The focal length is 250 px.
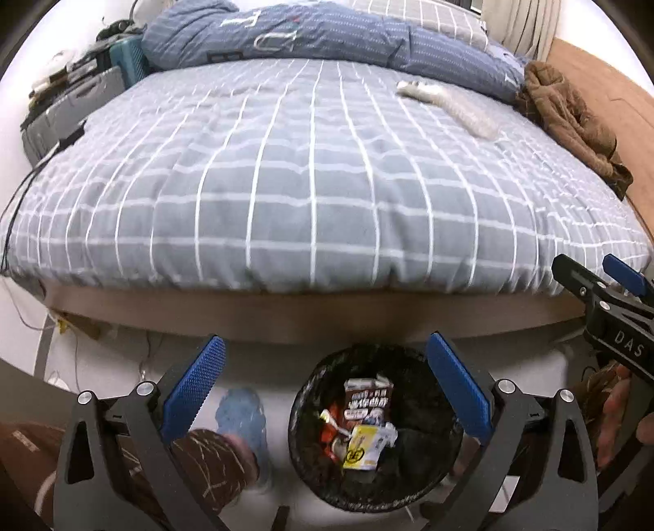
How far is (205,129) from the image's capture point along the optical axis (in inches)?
9.53

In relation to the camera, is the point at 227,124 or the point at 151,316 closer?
the point at 227,124

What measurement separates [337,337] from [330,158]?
24.8 centimetres

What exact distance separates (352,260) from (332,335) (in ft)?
0.629

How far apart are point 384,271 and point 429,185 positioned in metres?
0.088

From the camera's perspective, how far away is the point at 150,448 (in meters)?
0.039

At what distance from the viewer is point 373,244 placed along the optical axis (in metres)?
0.188

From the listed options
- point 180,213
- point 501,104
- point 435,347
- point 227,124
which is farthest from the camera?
point 501,104

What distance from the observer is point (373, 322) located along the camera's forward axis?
0.312 metres

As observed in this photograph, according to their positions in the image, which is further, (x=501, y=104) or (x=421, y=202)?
(x=501, y=104)

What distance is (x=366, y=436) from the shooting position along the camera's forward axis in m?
0.413

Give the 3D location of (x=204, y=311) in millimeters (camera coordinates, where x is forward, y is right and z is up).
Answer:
(291, -153, -55)

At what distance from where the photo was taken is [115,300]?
283 mm

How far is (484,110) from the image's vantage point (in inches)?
19.34

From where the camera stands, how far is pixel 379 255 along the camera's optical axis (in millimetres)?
189

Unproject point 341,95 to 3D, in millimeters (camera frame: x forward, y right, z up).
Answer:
(349, 28, 290)

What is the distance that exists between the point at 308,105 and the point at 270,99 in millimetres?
57
